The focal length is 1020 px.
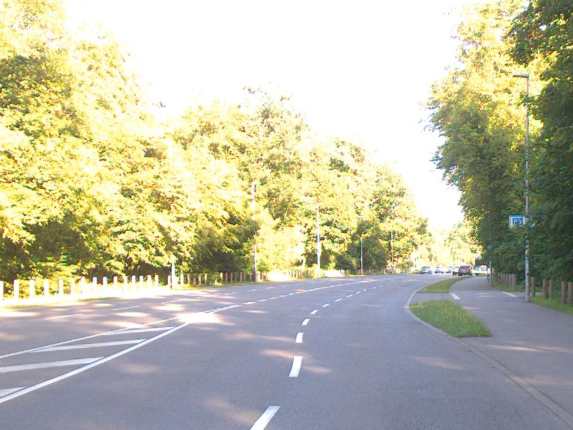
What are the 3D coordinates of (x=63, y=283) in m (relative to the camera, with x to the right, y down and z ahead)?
(-10.52, 3.13, 50.34)

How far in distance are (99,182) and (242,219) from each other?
2873 cm

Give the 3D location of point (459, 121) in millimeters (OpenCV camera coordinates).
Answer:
(10169, -5295, 59881)

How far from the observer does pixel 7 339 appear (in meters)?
19.9

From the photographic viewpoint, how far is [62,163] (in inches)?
1811

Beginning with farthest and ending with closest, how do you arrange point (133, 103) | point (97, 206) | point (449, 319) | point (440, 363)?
point (133, 103) → point (97, 206) → point (449, 319) → point (440, 363)

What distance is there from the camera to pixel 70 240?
185ft

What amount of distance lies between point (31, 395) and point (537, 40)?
22199 mm

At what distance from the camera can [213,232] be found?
76.4 metres

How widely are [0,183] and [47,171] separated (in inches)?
119

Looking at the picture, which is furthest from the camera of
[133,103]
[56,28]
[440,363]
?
[133,103]

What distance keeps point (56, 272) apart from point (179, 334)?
3076 cm

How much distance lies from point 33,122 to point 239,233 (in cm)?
3562

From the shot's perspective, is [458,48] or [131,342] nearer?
[131,342]

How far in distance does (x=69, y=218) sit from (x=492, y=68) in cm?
2935

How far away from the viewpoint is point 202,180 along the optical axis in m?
74.8

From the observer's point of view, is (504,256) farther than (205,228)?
No

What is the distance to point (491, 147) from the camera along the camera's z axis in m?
58.5

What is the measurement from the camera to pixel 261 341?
1969cm

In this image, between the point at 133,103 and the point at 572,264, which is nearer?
the point at 572,264

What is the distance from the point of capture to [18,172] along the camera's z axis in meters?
42.4

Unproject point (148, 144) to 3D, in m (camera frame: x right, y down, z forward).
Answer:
(-8.23, -4.07, 63.59)

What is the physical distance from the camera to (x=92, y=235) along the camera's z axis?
56104 mm
